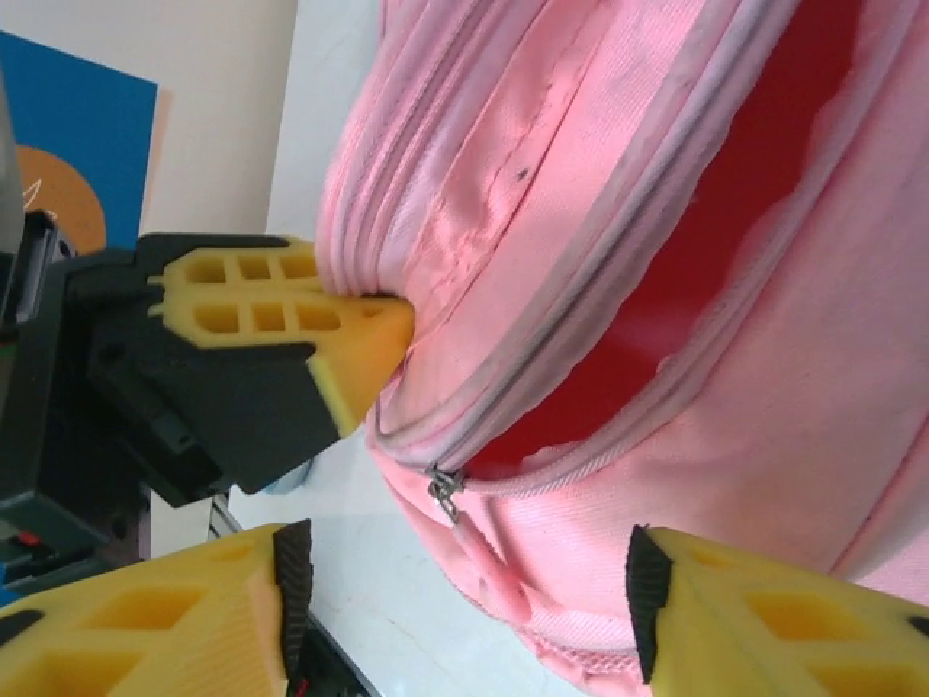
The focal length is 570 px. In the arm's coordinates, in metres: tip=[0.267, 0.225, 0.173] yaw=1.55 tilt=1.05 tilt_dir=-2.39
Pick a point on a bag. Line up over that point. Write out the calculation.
Bag: at (646, 214)
Where the gripper would land: (627, 534)
Offset right in the image ≈ 0.027 m
Offset up in the image ≈ 0.054 m
Image right, in the arm's axes = (cos(yaw), sin(yaw)) = (cos(1.55), sin(1.55)) = (0.021, 1.000)
Image up, in the arm's axes = (-sin(yaw), cos(yaw)) = (-1.000, 0.021)
Move = offset right * image right + offset up * image up = 0.027 * (0.021, 1.000) + 0.054 * (-1.000, 0.021) = (-0.053, 0.028) m
Target = tip + move = (0.267, 0.225) + (-0.053, 0.028) = (0.214, 0.253) m
Distance to move = sqrt((-0.053)^2 + 0.028^2) = 0.060 m
Lined up before the move (within 0.02 m)? 0.060 >= 0.02, so no
